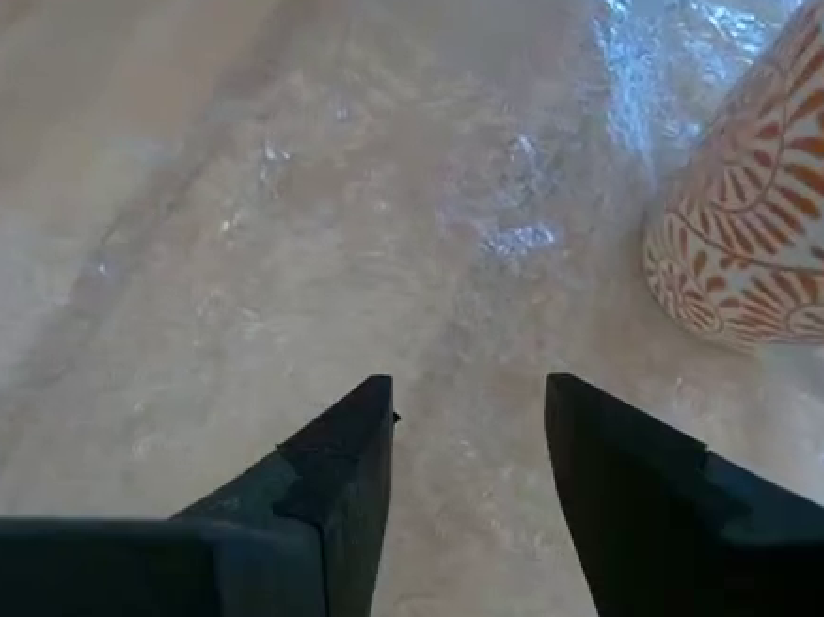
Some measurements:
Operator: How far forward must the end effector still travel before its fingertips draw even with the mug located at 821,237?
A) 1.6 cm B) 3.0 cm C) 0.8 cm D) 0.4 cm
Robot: B
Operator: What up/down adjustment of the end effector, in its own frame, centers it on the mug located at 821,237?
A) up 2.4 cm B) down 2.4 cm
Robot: A
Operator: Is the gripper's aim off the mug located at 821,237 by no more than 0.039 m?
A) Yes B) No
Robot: B
